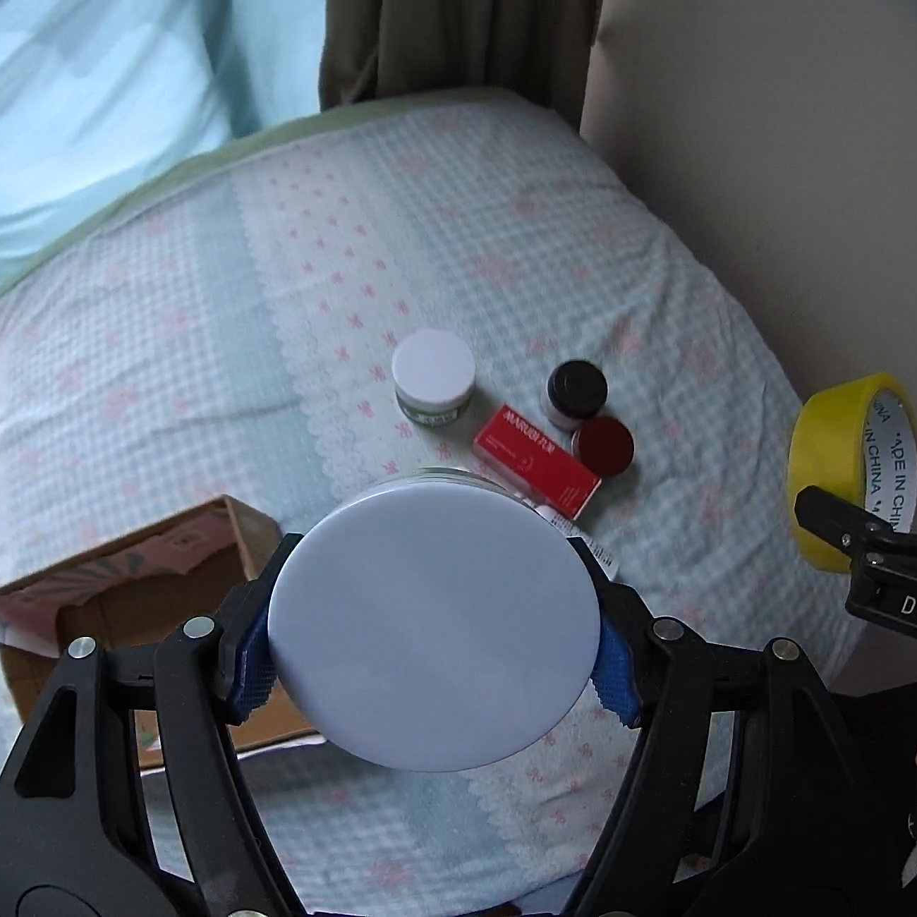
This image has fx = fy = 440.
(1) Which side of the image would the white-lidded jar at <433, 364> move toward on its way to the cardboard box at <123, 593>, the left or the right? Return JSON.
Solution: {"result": "left"}
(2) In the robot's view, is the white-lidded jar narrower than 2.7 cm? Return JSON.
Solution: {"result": false}
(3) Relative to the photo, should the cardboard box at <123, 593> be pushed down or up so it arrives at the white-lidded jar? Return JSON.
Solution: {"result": "up"}
